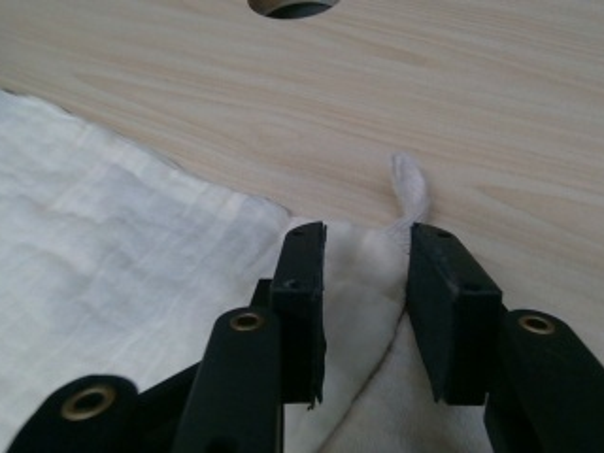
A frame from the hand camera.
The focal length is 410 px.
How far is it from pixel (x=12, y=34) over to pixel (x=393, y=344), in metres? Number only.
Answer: 0.243
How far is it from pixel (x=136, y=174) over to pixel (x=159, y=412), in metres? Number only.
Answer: 0.107
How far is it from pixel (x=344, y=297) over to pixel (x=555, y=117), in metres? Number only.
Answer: 0.101
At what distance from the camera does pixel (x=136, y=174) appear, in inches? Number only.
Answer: 6.0
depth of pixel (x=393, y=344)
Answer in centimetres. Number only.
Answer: 10.6
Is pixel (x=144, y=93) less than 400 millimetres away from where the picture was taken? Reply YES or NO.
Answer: YES
